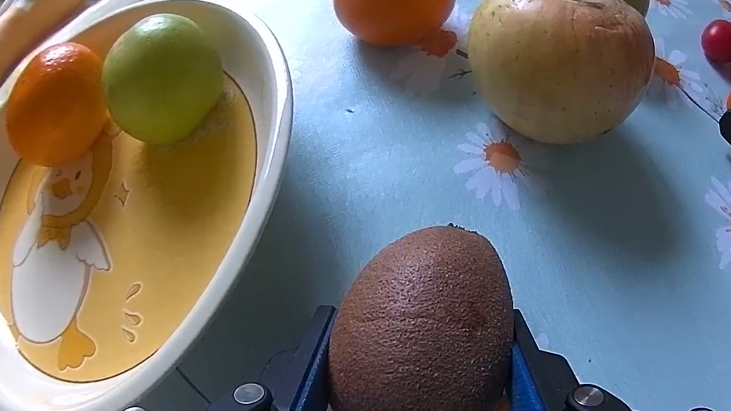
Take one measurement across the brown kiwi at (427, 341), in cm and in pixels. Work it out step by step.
True size ≈ 4.6 cm
Edge pixels: (330, 341), (512, 341)
Size in pixels = 512 − 330 = 182 px
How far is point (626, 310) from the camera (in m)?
0.135
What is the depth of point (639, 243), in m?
0.147
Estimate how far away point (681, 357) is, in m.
0.126
